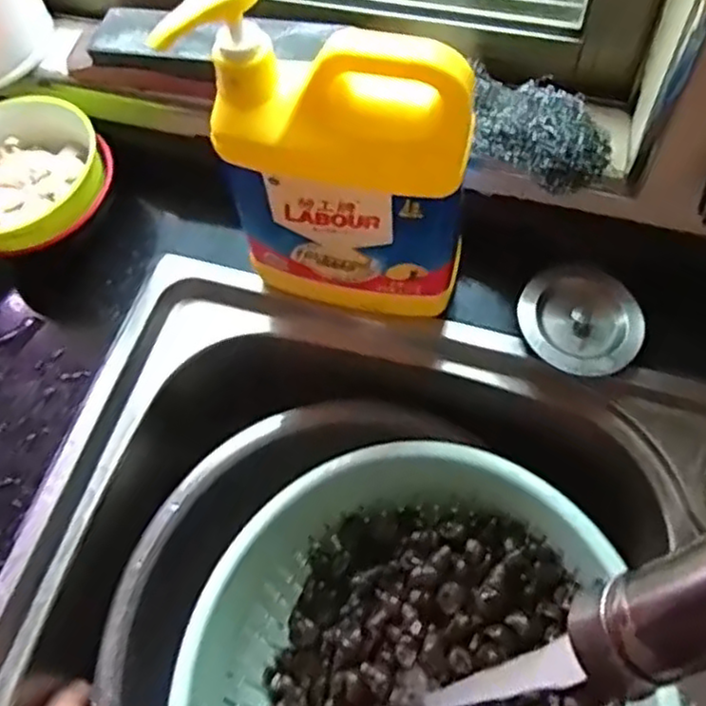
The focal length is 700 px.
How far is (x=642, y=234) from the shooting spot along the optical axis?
1.740 ft

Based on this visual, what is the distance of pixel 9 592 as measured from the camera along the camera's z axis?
479 mm

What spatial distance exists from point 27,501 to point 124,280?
0.527 ft

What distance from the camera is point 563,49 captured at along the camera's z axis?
1.467 feet

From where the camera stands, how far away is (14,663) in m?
0.483

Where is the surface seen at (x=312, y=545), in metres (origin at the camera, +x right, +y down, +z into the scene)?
(-0.026, 0.119, 0.529)

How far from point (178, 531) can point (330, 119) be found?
329 millimetres

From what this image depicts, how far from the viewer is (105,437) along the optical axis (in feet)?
1.698

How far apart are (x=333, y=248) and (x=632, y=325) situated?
0.215 meters

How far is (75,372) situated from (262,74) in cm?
28.0

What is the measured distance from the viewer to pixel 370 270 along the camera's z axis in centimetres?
45.5

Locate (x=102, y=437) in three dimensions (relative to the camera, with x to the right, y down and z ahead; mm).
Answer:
(-172, 47, 516)

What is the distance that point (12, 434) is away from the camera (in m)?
0.518

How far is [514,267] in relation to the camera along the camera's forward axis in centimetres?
58.0

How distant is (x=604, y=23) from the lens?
41.3 centimetres

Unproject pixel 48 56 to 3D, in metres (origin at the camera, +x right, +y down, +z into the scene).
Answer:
(-0.249, -0.247, 0.537)
